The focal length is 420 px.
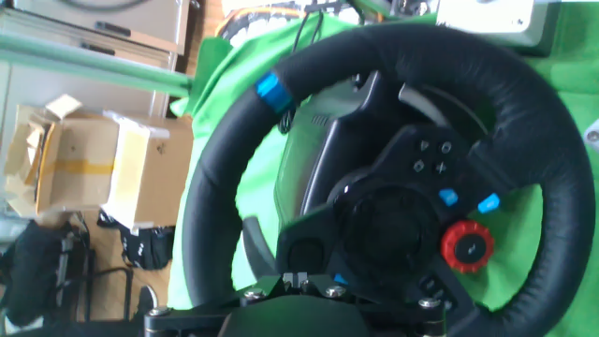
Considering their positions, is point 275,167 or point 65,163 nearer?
point 275,167

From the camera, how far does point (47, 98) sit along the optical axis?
171.7 cm

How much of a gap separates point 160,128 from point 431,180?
1.61 metres

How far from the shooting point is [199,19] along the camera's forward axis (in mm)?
2037

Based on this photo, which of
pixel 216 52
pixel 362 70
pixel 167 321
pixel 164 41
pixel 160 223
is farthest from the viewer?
pixel 164 41

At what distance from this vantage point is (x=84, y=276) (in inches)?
102.56

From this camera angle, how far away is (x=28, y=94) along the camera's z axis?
166.6cm

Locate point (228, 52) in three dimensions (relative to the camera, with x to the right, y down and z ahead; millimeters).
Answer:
(-107, -162, 614)

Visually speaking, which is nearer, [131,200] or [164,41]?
[131,200]

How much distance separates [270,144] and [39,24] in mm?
1459

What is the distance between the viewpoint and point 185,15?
201.9 centimetres

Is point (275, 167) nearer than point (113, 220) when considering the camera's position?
Yes

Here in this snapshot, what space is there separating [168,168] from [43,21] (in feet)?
2.34

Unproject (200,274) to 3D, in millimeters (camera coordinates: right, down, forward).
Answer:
(-60, 65, 250)

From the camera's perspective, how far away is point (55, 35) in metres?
1.64

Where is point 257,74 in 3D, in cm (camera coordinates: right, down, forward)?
(-6.0, -12.2, 57.5)

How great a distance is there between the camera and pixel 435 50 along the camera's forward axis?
9.71 inches

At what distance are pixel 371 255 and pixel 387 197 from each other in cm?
3.9

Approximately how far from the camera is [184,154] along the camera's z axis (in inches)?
70.55

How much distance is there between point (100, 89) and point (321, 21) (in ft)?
5.33

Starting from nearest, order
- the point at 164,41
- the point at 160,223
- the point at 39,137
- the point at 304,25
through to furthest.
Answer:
the point at 304,25 < the point at 39,137 < the point at 160,223 < the point at 164,41

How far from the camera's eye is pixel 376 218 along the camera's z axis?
0.864 feet

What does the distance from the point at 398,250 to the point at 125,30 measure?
1.86 meters
